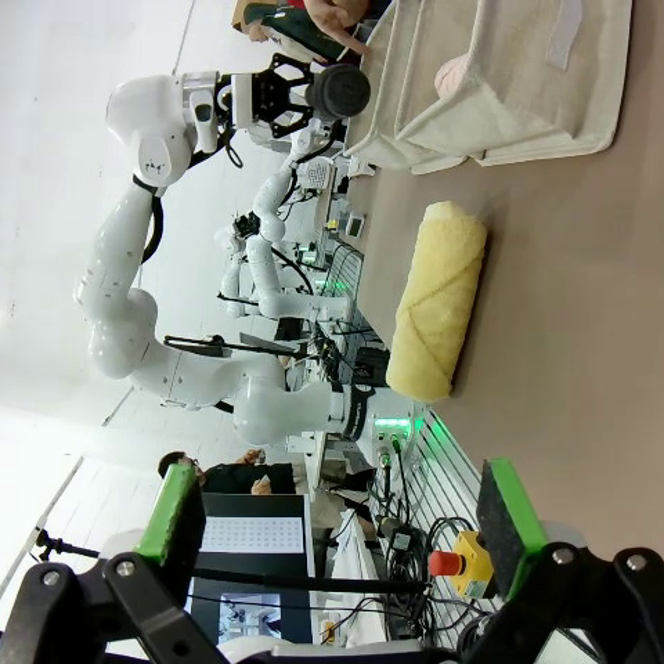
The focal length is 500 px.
(1) Looking at the yellow towel, how wide is it?
Solution: 8.1 cm or so.
(2) How far does the yellow towel extend at its longest?
Solution: It comes to about 22.7 cm.
(3) How far into the scene is the yellow towel, counting from the camera?
Solution: Around 54.5 cm.
